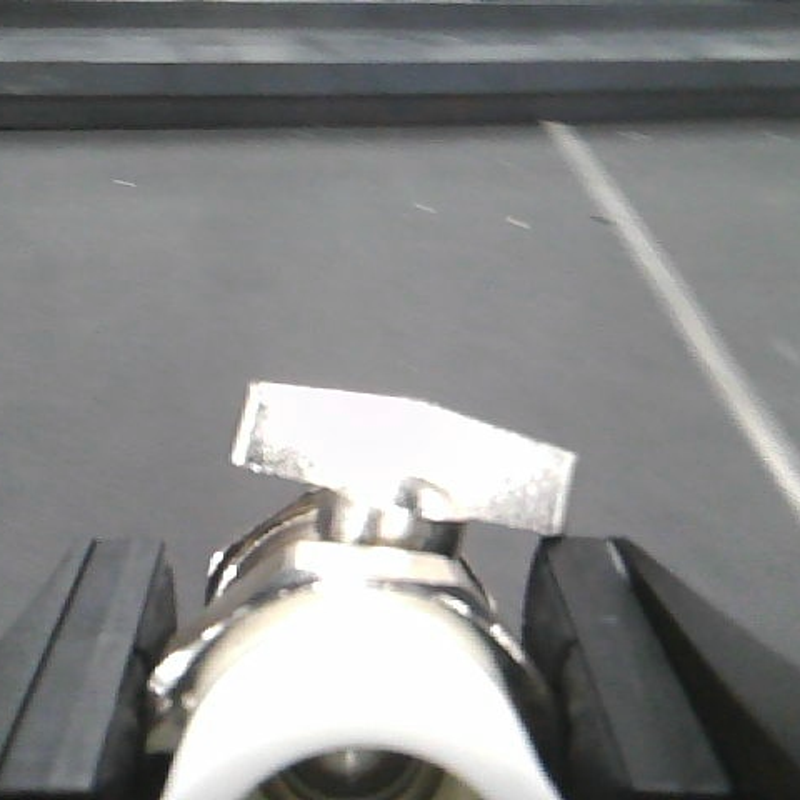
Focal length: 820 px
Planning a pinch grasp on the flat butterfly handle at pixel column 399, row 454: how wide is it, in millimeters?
14
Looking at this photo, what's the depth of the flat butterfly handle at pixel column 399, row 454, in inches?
4.1
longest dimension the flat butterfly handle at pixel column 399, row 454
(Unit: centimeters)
4.5
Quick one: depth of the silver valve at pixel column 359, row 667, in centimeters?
7.9
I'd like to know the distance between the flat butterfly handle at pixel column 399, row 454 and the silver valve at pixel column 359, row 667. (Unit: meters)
0.031
